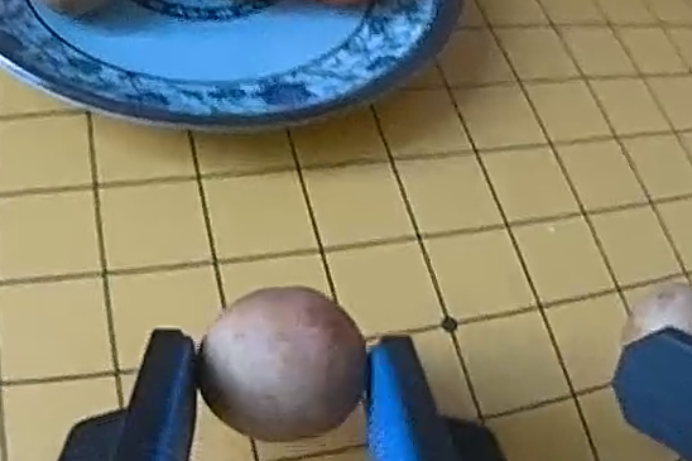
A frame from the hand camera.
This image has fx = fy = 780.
### how wide the brown round fruit at pixel (280,356) is? Reply in plain English.
About 2.5 cm across.

### What's the camera depth reading for the brown round fruit at pixel (280,356)? Reply in plain English.
Its depth is about 11.1 cm.

### What's the range from the camera to the blue-patterned plate at pixel (176,54)? Reply in plain English.
19.2 cm.

### how far is it the brown round fruit at pixel (280,356) to the blue-patterned plate at pixel (176,54)
Reply in plain English.
~10.2 cm

